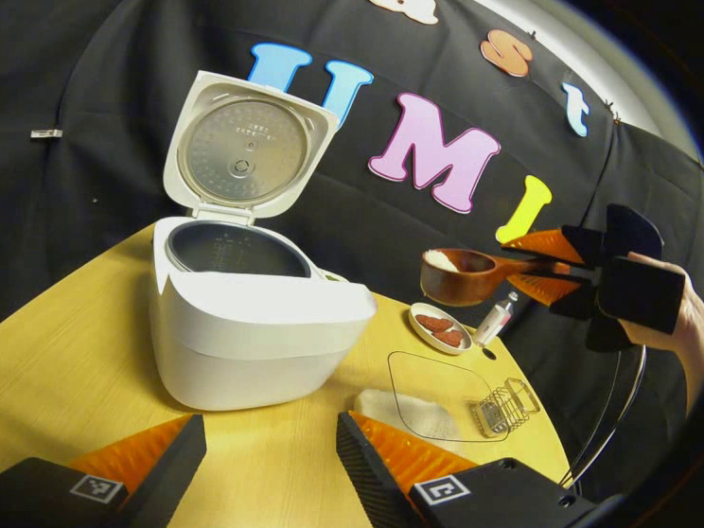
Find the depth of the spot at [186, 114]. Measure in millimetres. ~321 millimetres
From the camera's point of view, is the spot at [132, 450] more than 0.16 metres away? No
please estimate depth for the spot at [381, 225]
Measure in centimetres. ~88.6 centimetres
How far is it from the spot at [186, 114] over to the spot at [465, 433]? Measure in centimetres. ~74.7 centimetres
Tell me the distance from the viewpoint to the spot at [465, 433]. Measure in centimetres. ~45.8 centimetres
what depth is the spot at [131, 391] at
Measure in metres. ~0.252 metres
